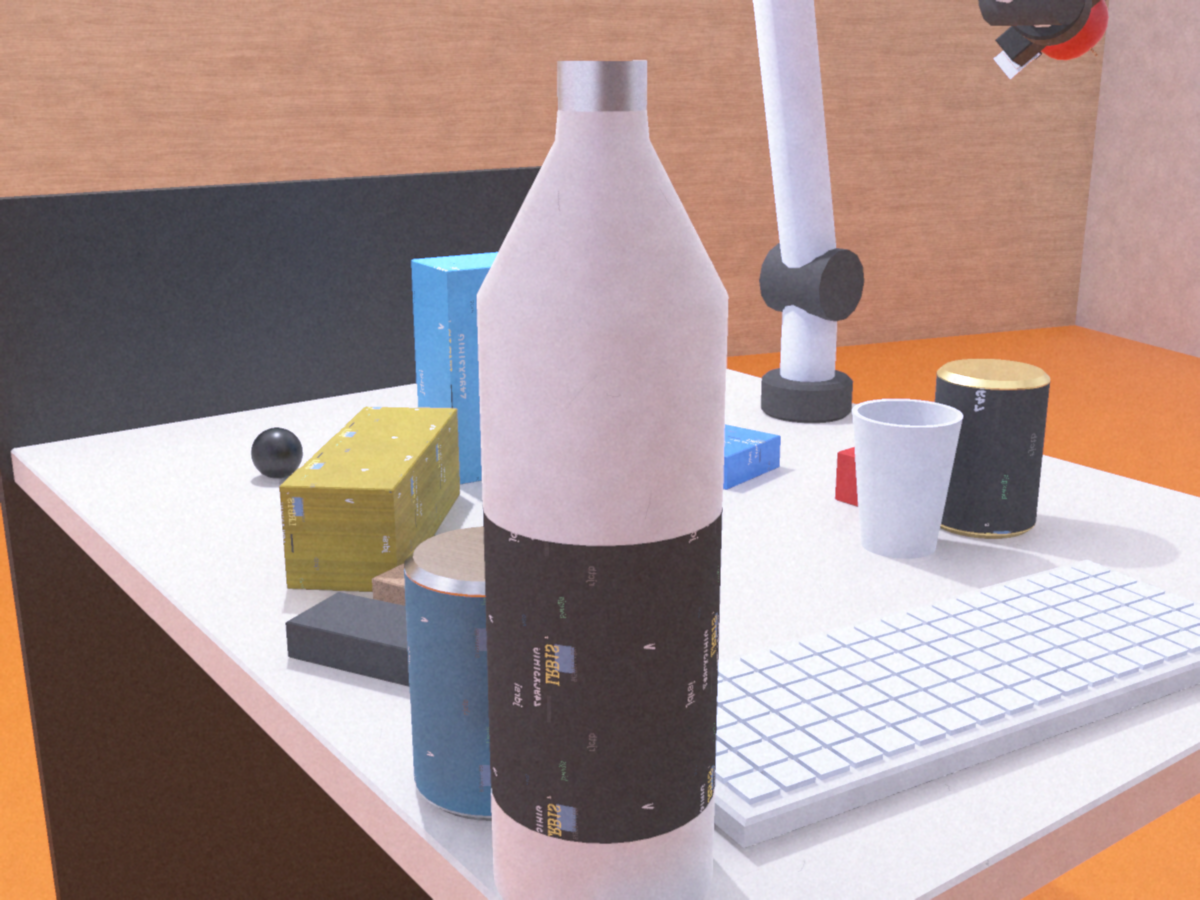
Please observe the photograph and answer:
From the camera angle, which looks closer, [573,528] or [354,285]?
[573,528]

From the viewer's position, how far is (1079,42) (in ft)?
4.394

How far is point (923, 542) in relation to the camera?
846 millimetres

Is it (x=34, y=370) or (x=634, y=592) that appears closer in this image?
(x=634, y=592)

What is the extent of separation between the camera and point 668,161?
3930 mm

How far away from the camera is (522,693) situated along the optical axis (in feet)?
1.526

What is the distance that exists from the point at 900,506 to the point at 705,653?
39.6 centimetres

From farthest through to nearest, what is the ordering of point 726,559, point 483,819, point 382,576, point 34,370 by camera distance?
point 34,370, point 726,559, point 382,576, point 483,819

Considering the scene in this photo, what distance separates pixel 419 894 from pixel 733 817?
102.2 cm

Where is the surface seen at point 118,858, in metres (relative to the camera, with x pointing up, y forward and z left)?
(-0.387, 1.233, 0.456)

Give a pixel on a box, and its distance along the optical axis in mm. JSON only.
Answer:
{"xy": [369, 497], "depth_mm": 777}

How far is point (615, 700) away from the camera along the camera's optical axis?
45.4 centimetres

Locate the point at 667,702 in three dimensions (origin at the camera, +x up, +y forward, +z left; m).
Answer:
(-0.089, 0.461, -0.024)

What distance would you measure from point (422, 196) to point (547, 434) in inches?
34.68

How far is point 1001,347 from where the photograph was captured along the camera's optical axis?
4314 millimetres

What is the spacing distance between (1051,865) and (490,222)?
913 mm

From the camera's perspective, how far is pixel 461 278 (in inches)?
37.55

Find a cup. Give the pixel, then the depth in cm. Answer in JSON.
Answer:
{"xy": [903, 473], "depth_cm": 82.5}

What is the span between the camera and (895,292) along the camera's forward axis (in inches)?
171.46
